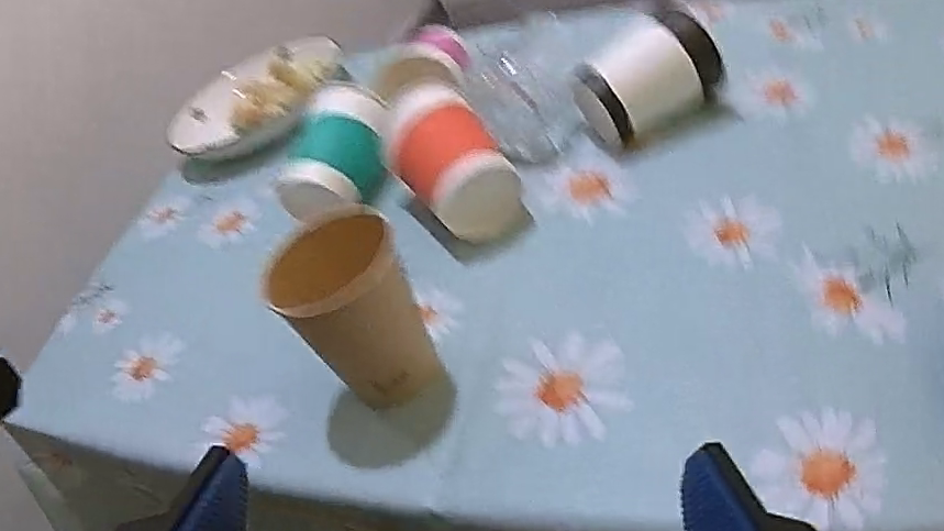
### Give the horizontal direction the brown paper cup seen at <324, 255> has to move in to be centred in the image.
right

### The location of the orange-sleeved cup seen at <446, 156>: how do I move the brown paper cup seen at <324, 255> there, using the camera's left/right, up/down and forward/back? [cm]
right 6.1; up 6.2; forward 6.2

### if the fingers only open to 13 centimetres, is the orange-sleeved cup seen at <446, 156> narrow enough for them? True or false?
True.

